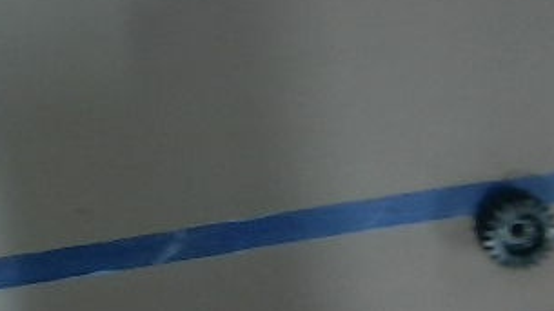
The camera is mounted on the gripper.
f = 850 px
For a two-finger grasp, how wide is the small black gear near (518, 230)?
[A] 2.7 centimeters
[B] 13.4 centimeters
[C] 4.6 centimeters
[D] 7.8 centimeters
[A]
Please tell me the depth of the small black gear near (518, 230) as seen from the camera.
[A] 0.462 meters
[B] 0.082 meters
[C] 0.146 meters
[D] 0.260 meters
[D]
